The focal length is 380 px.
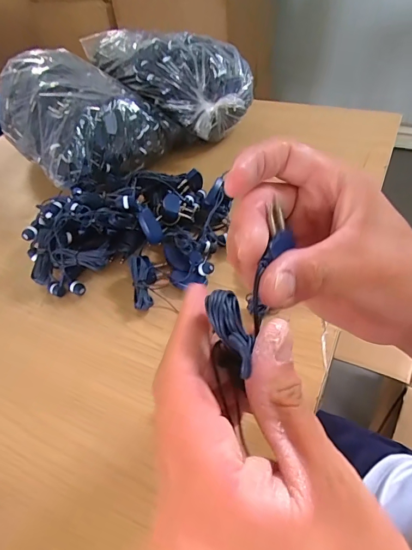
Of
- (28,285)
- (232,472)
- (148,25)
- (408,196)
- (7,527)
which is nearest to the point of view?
(232,472)

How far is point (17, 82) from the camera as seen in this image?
464mm

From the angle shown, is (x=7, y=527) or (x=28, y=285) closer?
(x=7, y=527)

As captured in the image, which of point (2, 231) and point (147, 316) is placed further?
point (2, 231)

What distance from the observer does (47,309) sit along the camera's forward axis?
0.358m

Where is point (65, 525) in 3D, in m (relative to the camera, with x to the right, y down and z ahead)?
(-0.087, 0.154, 0.236)

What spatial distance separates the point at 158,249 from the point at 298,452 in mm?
297

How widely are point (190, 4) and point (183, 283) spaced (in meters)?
1.024

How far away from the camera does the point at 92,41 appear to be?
56.4 cm

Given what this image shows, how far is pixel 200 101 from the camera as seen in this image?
0.477m

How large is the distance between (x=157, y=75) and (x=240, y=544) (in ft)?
1.590

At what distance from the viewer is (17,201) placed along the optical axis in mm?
501

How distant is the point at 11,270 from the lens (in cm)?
40.5

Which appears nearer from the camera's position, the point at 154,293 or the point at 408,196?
the point at 154,293

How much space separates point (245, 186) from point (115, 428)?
19.9 cm

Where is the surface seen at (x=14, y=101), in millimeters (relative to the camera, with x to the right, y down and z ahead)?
(-232, -210, 463)

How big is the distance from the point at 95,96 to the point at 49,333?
0.271 meters

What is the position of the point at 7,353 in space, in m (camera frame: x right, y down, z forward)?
(-0.170, 0.067, 0.329)

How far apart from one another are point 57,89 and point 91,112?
2.20 inches

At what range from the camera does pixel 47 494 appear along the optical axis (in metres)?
0.248

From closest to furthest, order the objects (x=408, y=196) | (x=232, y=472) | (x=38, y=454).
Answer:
(x=232, y=472) → (x=38, y=454) → (x=408, y=196)

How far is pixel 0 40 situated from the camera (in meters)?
1.408

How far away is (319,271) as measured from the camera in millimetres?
166
